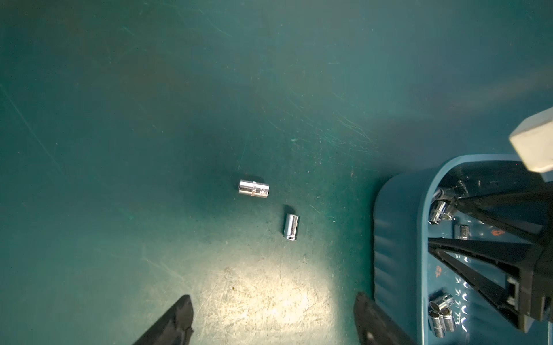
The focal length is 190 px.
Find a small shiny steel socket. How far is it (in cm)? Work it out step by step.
Location: (252, 188)
Opposite edges: (238, 186), (268, 190)
Size in pixels = √((268 - 238)² + (190 - 186)²) = 30 px
Actual size ≈ 2.5 cm
Distance = focal length · actual size / size in pixels = 190 · 2.5 / 30 = 15.8 cm
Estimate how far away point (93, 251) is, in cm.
13.9
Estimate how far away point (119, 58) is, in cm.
14.1
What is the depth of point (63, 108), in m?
0.133
